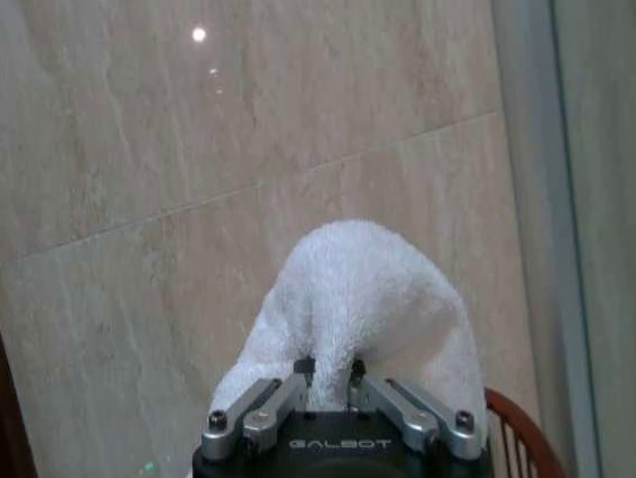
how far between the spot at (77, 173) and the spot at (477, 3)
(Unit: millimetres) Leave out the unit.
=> 395
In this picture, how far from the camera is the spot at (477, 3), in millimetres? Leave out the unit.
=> 364
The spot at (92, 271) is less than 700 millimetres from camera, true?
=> Yes
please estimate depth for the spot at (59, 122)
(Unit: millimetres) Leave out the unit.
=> 313
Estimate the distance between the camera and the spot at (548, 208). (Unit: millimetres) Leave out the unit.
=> 347
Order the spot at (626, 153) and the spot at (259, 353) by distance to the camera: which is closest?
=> spot at (259, 353)
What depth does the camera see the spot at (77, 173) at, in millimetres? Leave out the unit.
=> 318
